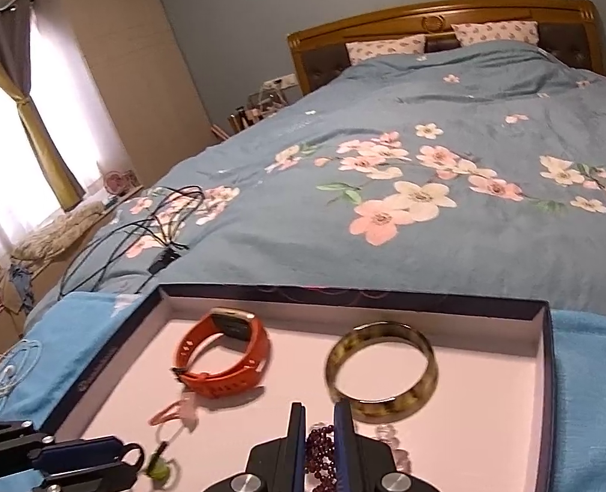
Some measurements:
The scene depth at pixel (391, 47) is 1720 mm.
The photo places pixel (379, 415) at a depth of 165 mm.
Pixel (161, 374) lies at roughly 251 mm from the camera.
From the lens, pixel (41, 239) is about 1825 mm away.
